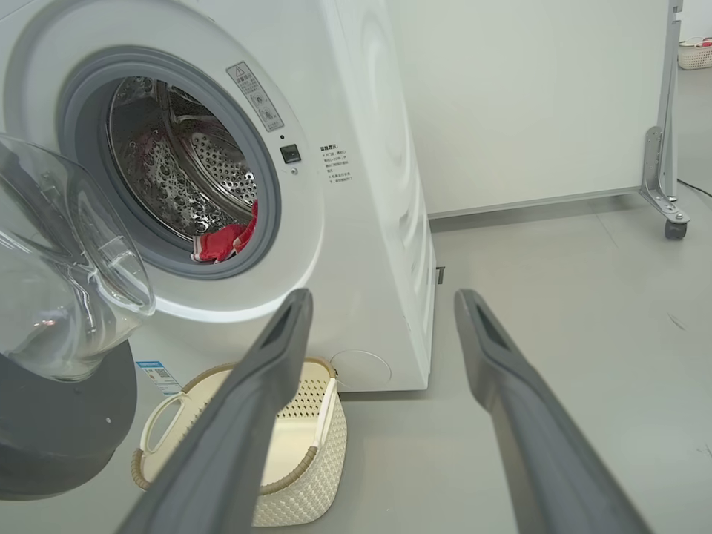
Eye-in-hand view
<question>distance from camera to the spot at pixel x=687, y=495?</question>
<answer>It's roughly 0.367 meters from the lens.</answer>
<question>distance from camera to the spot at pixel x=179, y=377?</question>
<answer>It's roughly 0.737 meters from the lens.</answer>
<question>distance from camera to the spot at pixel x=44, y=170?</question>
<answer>It's roughly 0.386 meters from the lens.</answer>
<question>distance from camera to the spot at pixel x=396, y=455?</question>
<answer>It's roughly 0.549 meters from the lens.</answer>
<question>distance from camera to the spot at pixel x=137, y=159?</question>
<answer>It's roughly 0.666 meters from the lens.</answer>
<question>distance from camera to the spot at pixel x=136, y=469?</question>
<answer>It's roughly 0.471 meters from the lens.</answer>
